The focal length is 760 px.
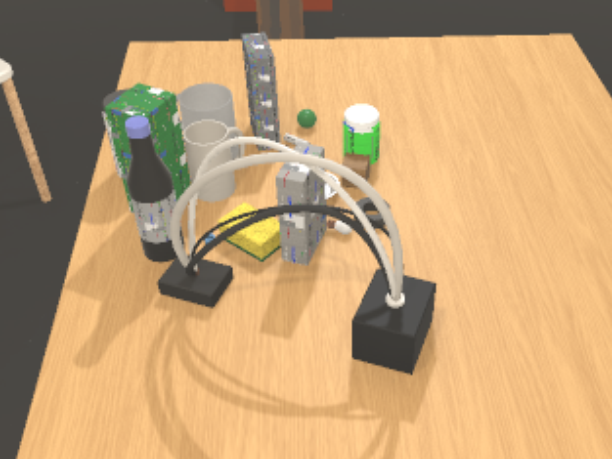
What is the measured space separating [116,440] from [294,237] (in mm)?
359

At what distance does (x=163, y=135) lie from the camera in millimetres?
1161

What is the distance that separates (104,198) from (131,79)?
14.59 inches

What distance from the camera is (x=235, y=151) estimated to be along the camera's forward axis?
135.6 cm

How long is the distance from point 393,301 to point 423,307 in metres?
0.039

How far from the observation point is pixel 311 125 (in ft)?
4.629

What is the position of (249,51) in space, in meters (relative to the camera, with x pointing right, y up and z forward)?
(-0.091, 0.294, 1.272)

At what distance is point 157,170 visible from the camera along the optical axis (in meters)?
1.080

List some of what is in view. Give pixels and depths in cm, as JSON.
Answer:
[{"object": "bottle", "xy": [151, 192], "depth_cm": 108.7}, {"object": "mug", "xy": [196, 153], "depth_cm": 121.4}, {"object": "jar", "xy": [362, 131], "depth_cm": 127.7}, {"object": "box", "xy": [302, 190], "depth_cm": 105.8}]

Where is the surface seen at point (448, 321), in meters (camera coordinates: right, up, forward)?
(0.202, -0.131, 1.061)

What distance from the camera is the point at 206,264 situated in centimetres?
112.7

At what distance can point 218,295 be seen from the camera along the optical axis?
110.4 cm

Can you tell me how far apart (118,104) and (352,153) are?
0.391 metres

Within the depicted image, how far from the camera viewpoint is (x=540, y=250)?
115.7 cm

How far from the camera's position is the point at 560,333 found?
3.390 feet
